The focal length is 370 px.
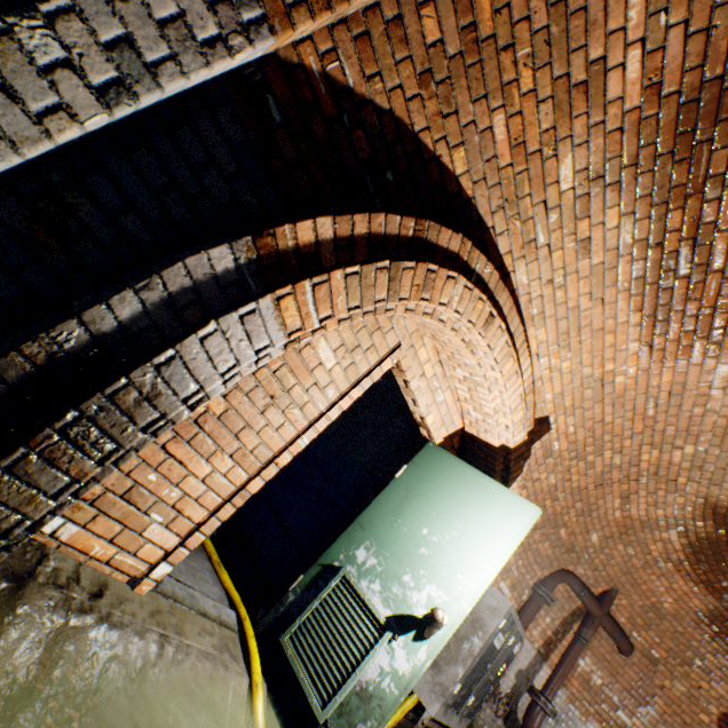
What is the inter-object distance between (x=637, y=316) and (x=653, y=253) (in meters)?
0.55

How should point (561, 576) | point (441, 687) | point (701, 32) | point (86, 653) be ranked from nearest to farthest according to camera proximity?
point (86, 653)
point (701, 32)
point (441, 687)
point (561, 576)

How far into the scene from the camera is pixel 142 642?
1.76m

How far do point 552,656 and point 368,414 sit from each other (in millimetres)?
4909

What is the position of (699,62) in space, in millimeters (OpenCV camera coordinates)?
(1780, -1598, 1949)

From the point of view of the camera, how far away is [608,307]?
2.94m

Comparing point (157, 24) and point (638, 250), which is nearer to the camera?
point (157, 24)

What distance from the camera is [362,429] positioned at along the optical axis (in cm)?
428

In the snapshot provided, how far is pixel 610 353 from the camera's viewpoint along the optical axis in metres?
3.23

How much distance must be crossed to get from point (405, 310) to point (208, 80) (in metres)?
1.32

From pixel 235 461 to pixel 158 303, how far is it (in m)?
1.19

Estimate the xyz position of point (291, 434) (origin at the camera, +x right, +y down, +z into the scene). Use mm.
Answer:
(-470, 455, 2361)

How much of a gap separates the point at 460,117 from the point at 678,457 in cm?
423

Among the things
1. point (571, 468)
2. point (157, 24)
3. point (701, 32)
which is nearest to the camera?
point (157, 24)

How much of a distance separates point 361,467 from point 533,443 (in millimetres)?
1832

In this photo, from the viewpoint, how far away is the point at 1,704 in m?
1.23

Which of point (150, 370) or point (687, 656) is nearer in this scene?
point (150, 370)

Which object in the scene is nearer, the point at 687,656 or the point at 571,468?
the point at 571,468

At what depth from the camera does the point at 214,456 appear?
2.09 meters

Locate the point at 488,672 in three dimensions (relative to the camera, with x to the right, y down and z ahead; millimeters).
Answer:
(1392, 3466, 4101)

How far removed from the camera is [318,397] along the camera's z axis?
241 centimetres

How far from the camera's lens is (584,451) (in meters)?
4.10

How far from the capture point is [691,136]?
7.09 feet
